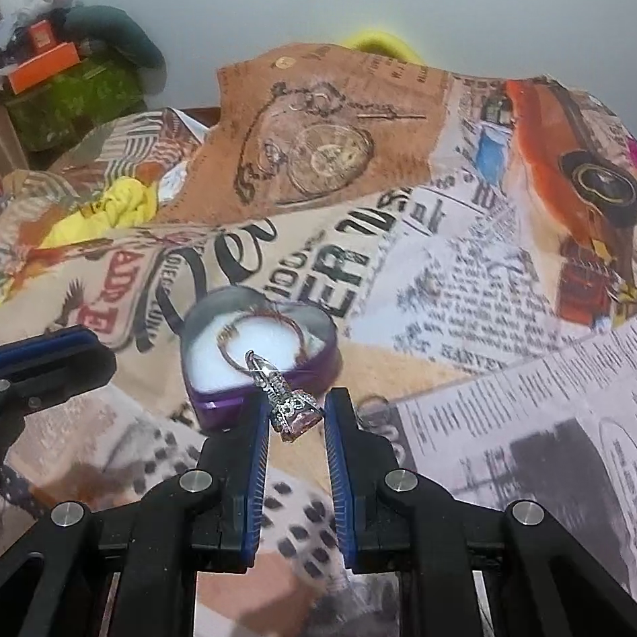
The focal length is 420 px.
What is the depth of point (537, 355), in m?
0.25
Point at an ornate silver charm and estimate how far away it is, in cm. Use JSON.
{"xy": [286, 396], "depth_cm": 12.8}
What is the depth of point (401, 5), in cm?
106.5
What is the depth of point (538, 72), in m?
1.04
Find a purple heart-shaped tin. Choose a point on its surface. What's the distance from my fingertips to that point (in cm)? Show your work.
Where the fingertips would meet: pixel (293, 414), depth ≈ 12.9 cm
Purple heart-shaped tin: pixel (222, 411), depth ≈ 22.5 cm
Forward = object depth - fingertip depth = 22.5 - 12.9 = 9.6 cm
Right of the fingertips ≈ -3.9 cm
Down from the fingertips ≈ 2.6 cm
Distance = √(forward² + right² + down²) = √(9.6² + (-3.9)² + 2.6²) = 10.7 cm
